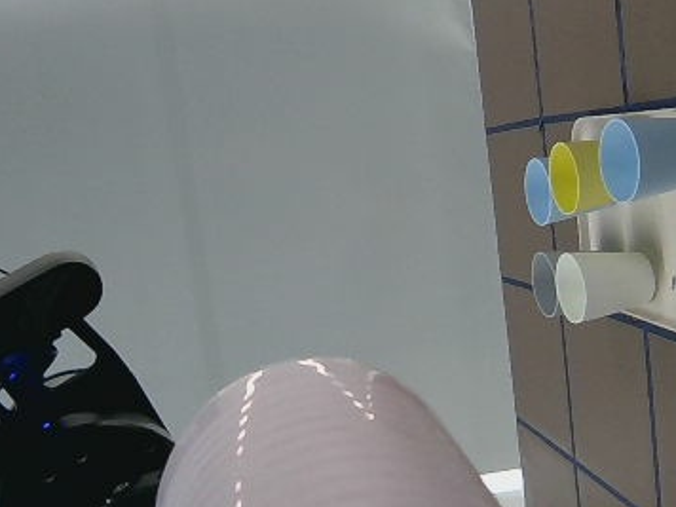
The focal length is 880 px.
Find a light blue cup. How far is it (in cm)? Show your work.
Position in the image: (654, 156)
Endpoints: (654, 119), (664, 192)
Size in pixels = √((664 − 654)² + (192 − 119)²) = 74 px
Physical size ≈ 6.5 cm
Depth = focal length × physical size / size in pixels = 880 × 6.5 / 74 = 77.3 cm
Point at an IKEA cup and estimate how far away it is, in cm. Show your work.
Position in the image: (599, 285)
Endpoints: (557, 287), (654, 287)
Size in pixels = 654 − 557 = 97 px
Physical size ≈ 9.8 cm
Depth = focal length × physical size / size in pixels = 880 × 9.8 / 97 = 88.9 cm
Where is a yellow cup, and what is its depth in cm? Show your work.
Position in the image: (578, 188)
Endpoints: (569, 142), (587, 212)
Size in pixels = √((587 − 569)² + (212 − 142)²) = 72 px
Physical size ≈ 7.4 cm
Depth = focal length × physical size / size in pixels = 880 × 7.4 / 72 = 90.4 cm
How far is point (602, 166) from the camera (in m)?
0.83
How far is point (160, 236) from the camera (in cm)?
219.4
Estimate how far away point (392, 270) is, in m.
2.25
